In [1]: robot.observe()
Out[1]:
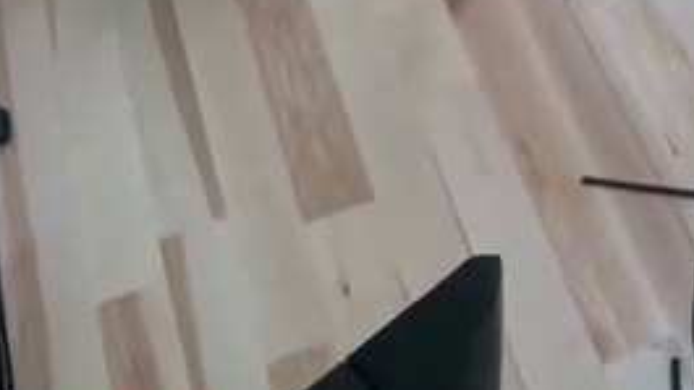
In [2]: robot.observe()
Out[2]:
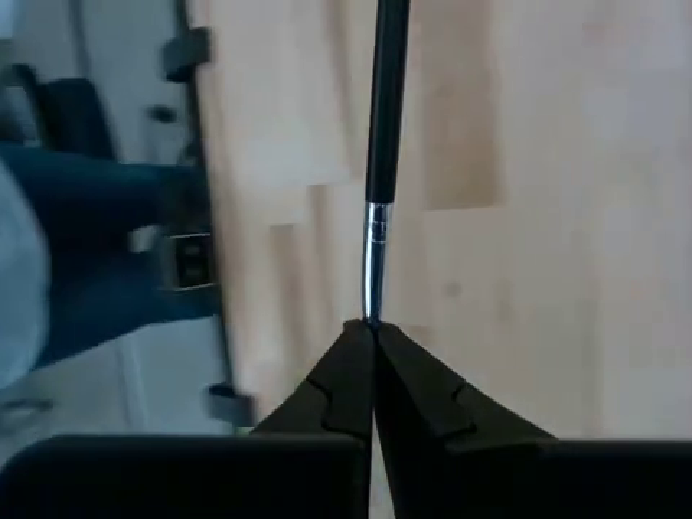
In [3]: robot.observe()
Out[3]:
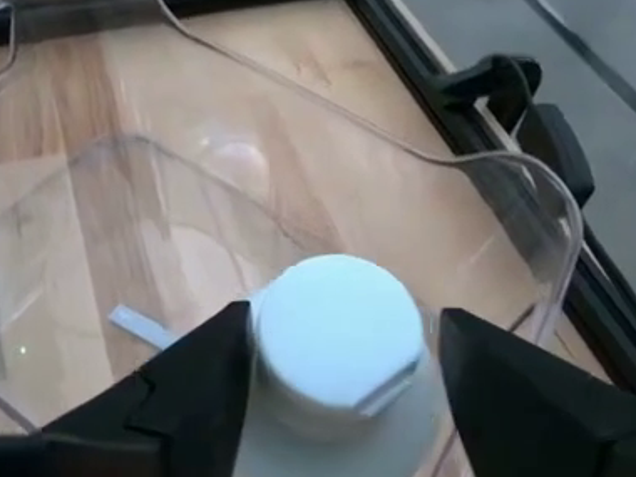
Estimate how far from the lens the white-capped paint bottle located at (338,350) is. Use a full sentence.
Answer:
The z-distance from the camera to the white-capped paint bottle located at (338,350) is 0.087m.
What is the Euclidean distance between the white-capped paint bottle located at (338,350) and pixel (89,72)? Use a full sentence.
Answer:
The white-capped paint bottle located at (338,350) and pixel (89,72) are 0.330m apart.
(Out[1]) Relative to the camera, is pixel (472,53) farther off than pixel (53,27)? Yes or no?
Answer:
No.
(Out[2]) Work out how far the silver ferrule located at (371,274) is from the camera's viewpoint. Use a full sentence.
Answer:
The silver ferrule located at (371,274) appears at a camera distance of 0.102m.
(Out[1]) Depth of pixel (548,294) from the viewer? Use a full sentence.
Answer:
Relative to the camera, pixel (548,294) sits at a depth of 0.483m.
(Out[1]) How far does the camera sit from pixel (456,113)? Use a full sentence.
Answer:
The depth of pixel (456,113) is 0.543m.
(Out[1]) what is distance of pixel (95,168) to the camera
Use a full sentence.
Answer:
The distance from the camera to pixel (95,168) comes out to 0.594m.
